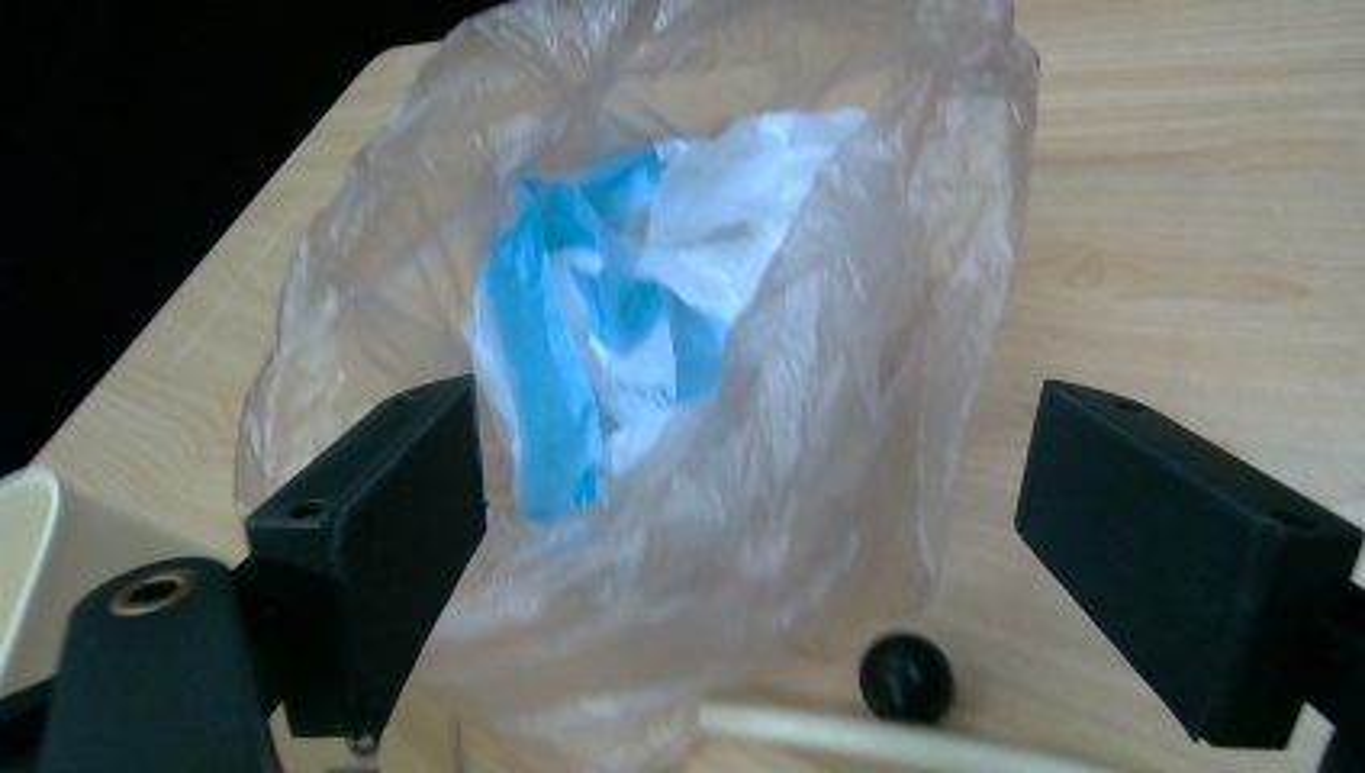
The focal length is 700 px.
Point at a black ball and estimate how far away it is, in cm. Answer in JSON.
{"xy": [906, 671], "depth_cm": 18.2}
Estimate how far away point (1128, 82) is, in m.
0.274
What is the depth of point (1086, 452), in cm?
8.6
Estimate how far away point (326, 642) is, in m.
0.066
